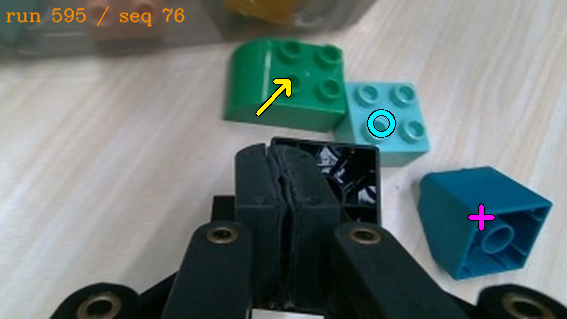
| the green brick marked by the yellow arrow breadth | 0.051 meters. |
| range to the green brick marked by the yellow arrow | 0.151 meters. |
